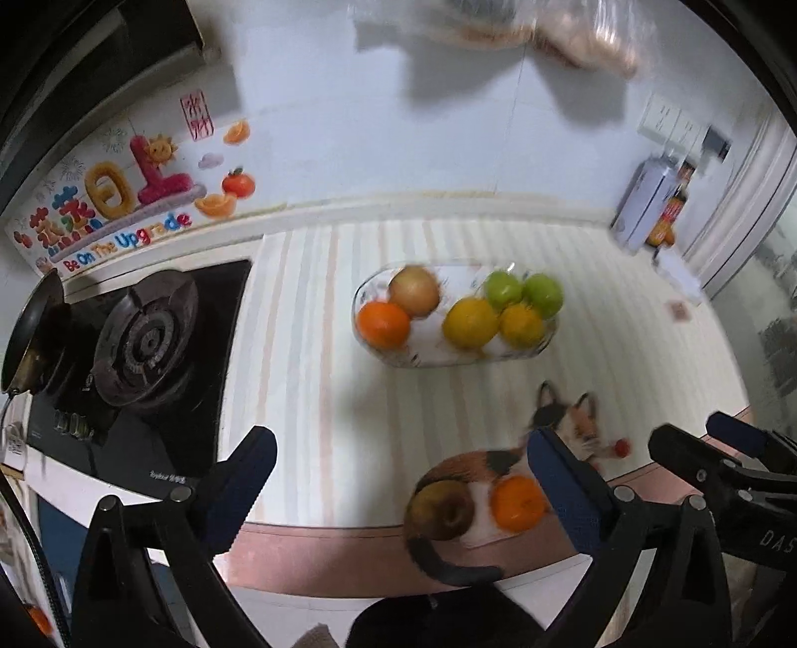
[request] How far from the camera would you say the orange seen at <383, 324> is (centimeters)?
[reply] I'd say 34.3 centimeters.
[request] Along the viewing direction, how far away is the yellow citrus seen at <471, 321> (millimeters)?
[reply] The yellow citrus seen at <471, 321> sits about 347 millimeters away.
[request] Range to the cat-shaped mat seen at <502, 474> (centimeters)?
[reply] Estimated at 31.7 centimeters.
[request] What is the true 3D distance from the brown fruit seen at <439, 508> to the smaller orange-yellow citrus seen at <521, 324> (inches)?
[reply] Just about 8.9 inches.
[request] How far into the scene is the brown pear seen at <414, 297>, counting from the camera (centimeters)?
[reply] 36.7 centimeters from the camera.
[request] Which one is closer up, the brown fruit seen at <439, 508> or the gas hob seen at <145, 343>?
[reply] The brown fruit is nearer.
